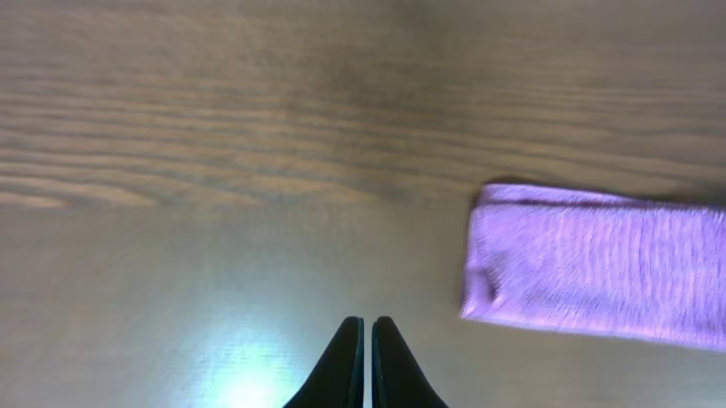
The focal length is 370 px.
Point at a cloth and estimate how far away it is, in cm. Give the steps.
Position in the image: (593, 262)
Edge pixels: (592, 333), (607, 195)
Span in pixels = √((607 - 592)² + (333 - 195)²) = 139 px
Real span ≈ 10.7 cm
Distance from the camera = focal length · real span / span in pixels = 370 · 10.7 / 139 = 28.5 cm
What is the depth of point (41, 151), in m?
0.253
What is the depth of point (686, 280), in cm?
29.2
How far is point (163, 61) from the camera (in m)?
0.265
